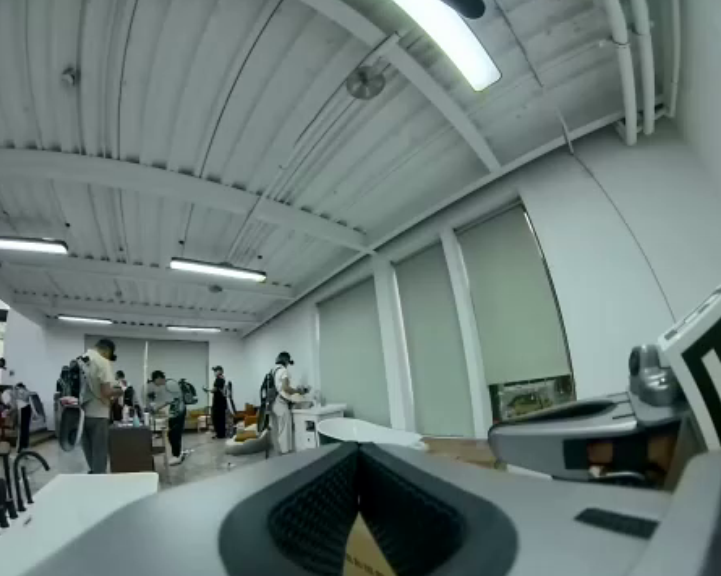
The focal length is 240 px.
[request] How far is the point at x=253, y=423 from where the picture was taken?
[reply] Approximately 14.0 feet.
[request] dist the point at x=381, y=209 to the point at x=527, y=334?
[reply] Just about 6.4 feet.
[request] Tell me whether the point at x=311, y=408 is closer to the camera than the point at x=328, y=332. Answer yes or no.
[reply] Yes.
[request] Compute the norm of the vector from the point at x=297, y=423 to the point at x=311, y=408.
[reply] Just about 1.0 feet.
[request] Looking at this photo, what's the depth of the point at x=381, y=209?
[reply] It's roughly 9.1 feet from the lens.
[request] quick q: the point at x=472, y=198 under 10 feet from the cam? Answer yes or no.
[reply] Yes.
